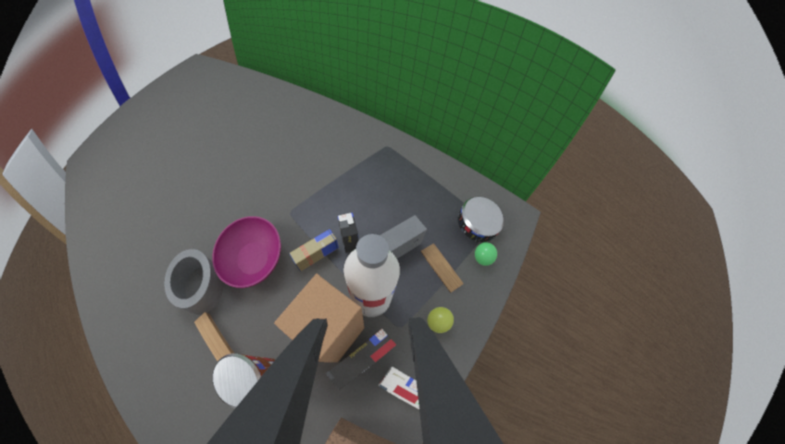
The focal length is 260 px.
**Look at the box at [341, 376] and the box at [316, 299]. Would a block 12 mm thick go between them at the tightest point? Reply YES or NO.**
NO

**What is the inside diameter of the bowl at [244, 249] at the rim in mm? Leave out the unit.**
123

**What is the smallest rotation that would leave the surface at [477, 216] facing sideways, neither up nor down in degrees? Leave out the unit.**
90

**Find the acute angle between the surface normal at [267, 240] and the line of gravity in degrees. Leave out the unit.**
34

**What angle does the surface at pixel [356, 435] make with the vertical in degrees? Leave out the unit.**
0

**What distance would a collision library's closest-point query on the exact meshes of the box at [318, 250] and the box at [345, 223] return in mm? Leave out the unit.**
9

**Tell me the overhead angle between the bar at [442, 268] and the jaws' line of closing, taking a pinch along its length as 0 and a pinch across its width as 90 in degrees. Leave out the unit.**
60

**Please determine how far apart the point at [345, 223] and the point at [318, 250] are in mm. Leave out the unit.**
61

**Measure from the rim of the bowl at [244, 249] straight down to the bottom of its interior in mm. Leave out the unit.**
34

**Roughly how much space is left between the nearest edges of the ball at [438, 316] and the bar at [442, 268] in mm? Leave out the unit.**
36

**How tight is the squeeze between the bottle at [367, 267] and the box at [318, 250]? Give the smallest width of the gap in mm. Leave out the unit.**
70

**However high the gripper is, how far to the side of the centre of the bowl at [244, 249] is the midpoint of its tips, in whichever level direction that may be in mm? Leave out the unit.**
248

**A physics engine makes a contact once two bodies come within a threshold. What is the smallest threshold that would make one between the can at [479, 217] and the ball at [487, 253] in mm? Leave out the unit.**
11

